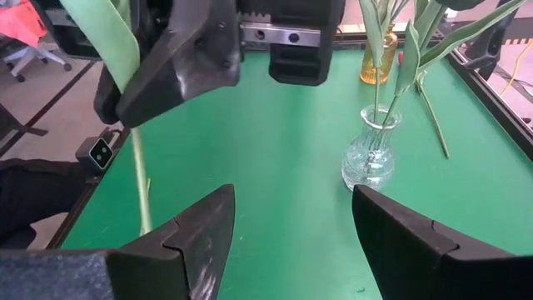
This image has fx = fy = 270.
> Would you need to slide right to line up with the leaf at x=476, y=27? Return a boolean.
true
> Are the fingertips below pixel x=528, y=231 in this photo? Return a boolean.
false
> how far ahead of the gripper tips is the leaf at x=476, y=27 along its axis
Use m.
approx. 0.120 m
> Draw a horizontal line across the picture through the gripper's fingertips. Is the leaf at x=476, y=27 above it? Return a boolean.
true
